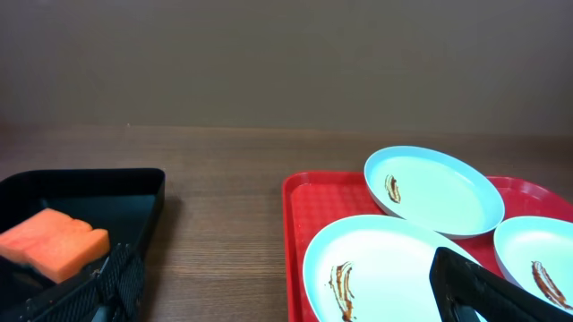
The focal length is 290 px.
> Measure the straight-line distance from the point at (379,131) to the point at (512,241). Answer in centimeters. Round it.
32 centimeters
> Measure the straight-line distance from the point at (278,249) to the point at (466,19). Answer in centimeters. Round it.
53 centimeters
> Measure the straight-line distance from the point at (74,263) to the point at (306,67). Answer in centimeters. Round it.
46 centimeters
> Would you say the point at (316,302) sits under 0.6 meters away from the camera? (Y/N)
Y
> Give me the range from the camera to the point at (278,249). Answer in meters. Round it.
0.31 meters
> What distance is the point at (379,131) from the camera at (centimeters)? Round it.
60 centimeters
